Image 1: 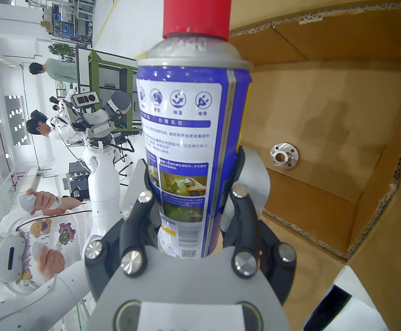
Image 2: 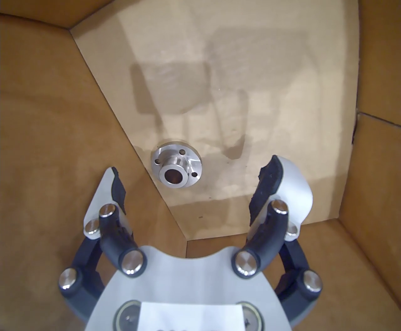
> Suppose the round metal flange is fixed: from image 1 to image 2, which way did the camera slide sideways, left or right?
right
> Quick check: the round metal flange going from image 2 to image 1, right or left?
right
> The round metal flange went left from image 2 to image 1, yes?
no
